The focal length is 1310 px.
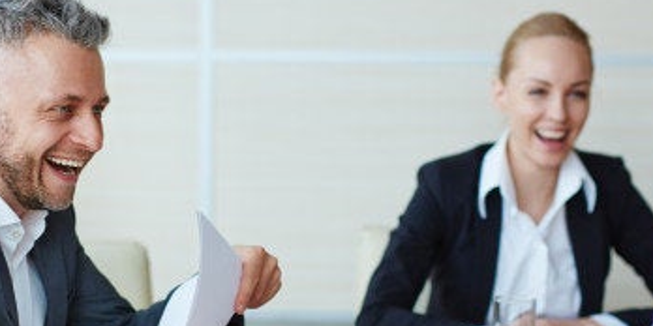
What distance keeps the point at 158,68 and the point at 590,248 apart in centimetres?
135

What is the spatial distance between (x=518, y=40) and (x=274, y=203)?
3.40 feet

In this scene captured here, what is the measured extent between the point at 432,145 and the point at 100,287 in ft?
5.45

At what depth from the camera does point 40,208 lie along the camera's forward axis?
199cm

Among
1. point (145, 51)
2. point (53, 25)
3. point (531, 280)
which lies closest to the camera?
point (53, 25)

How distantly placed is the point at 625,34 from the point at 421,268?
1.28 metres

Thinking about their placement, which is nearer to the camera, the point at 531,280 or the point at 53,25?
the point at 53,25

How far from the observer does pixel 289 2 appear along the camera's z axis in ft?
11.9

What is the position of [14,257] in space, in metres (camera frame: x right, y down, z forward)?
(-0.48, 0.14, 1.97)

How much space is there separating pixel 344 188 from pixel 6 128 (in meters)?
1.87

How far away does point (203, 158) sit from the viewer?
12.0ft

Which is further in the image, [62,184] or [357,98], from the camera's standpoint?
[357,98]

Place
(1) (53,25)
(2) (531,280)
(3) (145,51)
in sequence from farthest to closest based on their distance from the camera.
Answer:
(3) (145,51), (2) (531,280), (1) (53,25)

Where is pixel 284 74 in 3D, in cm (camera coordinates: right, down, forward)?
(-12, -25, 365)

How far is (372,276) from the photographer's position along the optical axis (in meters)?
2.71

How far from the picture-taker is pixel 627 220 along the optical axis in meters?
2.99

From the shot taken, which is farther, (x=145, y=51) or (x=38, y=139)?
(x=145, y=51)

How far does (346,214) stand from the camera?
146 inches

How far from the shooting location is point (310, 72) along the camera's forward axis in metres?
3.65

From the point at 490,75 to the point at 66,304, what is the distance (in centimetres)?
188

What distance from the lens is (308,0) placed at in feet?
11.9

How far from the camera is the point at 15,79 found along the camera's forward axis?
189 centimetres

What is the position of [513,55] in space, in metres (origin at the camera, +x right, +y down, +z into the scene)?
(0.41, -0.24, 2.93)
